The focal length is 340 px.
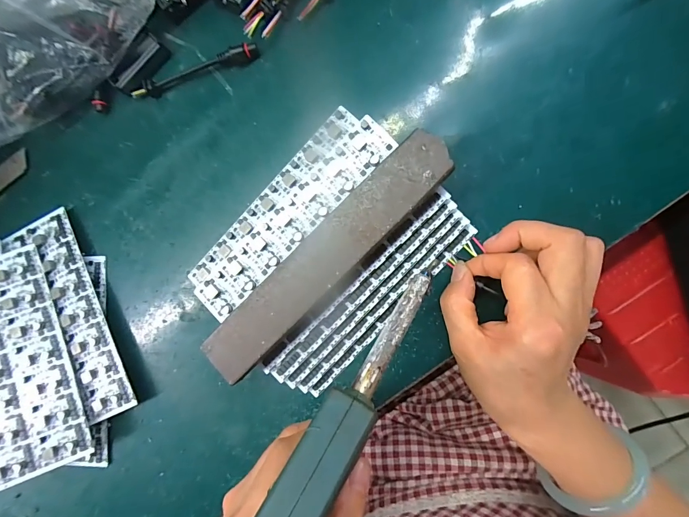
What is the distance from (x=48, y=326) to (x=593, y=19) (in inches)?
18.66

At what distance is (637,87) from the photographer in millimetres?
235

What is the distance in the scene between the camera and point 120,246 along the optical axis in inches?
11.17

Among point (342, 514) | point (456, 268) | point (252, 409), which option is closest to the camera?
point (342, 514)

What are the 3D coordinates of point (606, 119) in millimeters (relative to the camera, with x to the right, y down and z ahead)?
(185, -98, 238)

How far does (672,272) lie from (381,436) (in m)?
0.434

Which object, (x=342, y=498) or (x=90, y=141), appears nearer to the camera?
(x=342, y=498)

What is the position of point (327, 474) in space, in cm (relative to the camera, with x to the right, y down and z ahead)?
(-0.7, 9.7, 15.1)

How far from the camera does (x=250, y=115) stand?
272 mm

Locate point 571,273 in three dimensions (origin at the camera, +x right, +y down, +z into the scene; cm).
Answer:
(12.9, 0.8, 19.1)

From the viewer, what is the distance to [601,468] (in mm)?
225

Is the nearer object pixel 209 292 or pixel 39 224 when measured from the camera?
pixel 209 292

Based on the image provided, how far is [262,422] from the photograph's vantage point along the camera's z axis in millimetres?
272

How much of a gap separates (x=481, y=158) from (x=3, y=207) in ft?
1.343

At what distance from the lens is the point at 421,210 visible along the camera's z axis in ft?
0.735

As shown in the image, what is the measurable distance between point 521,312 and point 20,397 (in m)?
0.374

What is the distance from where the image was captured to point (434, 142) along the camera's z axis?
0.205 metres

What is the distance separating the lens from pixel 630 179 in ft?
0.770

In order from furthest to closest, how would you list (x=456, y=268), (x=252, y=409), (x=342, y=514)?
(x=252, y=409), (x=456, y=268), (x=342, y=514)

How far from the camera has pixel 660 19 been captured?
235 mm

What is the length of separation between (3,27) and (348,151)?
0.272m

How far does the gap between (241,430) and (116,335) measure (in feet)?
0.429

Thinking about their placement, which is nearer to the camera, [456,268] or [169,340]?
[456,268]
